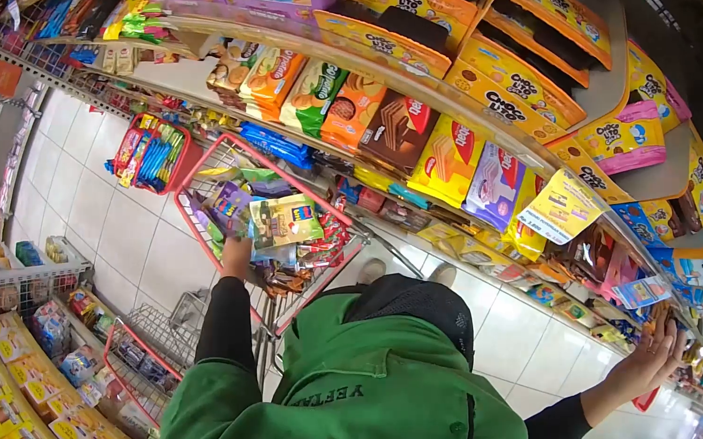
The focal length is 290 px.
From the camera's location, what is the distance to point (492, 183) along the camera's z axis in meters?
0.41

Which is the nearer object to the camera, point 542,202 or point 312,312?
point 542,202

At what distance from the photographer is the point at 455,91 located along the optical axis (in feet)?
0.70

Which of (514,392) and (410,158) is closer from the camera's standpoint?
(410,158)

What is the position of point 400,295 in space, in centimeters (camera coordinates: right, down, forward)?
(6.7, 10.4, 38.3)

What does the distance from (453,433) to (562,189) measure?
9.24 inches

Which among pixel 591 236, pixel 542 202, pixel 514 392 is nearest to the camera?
pixel 542 202

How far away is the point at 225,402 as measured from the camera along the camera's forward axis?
0.19 metres

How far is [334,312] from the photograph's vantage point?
1.318 ft

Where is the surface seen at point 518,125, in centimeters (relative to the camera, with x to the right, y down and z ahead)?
(14.1, -8.2, 20.8)

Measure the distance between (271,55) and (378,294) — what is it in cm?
39.4

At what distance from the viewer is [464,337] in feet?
1.18

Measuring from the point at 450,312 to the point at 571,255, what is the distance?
198 millimetres

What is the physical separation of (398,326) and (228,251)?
12.94 inches

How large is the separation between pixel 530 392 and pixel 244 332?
1491 mm

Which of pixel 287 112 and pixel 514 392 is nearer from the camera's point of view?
pixel 287 112

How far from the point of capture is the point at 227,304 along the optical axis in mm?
370

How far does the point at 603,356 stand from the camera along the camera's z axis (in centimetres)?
111.0

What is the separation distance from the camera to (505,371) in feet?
3.60

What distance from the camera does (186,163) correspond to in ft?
3.34

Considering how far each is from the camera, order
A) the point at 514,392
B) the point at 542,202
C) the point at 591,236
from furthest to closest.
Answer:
the point at 514,392 → the point at 591,236 → the point at 542,202

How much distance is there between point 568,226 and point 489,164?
18.8 centimetres

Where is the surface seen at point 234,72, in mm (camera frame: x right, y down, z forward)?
(-177, -229, 377)
